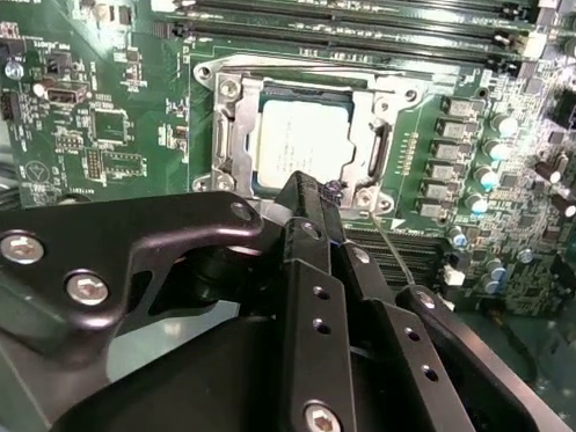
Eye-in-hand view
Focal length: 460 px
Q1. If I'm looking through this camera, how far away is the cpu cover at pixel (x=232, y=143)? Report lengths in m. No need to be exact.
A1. 0.22

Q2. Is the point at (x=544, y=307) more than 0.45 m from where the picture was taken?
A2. No.

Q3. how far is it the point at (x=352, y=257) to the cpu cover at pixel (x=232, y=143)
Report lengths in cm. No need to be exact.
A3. 11

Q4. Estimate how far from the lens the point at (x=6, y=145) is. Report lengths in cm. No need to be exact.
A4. 24

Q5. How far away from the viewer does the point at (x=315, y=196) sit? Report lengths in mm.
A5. 152

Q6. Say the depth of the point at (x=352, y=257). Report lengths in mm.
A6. 125

